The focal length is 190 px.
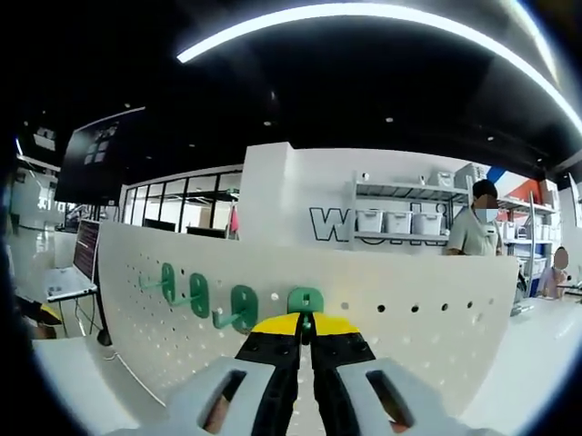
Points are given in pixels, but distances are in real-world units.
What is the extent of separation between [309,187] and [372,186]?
0.974 metres

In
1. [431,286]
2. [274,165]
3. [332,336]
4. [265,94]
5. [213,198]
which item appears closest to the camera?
[332,336]

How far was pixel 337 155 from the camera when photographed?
272.4 centimetres

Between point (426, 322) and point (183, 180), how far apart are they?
5151 millimetres

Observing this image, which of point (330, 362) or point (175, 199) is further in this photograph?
point (175, 199)

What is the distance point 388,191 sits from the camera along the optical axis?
216.8 cm

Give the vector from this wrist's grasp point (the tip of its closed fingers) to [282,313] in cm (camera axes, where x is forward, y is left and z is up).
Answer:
(0.6, 2.5, -1.3)

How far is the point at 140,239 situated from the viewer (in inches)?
7.55

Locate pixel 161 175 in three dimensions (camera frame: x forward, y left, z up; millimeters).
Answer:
(4149, 3825, 1293)

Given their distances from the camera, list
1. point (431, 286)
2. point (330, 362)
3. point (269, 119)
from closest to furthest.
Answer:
point (330, 362), point (431, 286), point (269, 119)

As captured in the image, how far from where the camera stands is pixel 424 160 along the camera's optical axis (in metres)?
2.350

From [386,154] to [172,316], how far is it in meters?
2.965

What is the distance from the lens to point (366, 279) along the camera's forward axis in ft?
0.398

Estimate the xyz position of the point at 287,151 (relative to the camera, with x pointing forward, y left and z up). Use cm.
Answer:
(271.7, 19.7, 106.3)

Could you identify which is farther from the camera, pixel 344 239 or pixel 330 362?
pixel 344 239

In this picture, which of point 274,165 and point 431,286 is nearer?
point 431,286

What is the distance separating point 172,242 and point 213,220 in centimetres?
397.1

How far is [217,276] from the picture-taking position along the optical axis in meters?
0.151

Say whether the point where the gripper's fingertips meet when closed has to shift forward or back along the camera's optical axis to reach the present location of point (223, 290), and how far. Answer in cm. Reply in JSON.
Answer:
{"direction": "forward", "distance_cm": 2.1}

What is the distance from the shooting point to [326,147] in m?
2.853

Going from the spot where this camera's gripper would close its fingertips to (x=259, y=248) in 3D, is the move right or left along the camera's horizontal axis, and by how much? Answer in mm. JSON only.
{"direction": "left", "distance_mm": 43}

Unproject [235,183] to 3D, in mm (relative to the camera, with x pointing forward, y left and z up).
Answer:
(3655, 1304, 781)

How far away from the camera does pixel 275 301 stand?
0.136 m

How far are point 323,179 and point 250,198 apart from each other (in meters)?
1.096

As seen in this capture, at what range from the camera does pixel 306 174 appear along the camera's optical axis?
9.233 feet

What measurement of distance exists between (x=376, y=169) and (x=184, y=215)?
4.174 m

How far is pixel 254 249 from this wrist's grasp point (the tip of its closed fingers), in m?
0.061
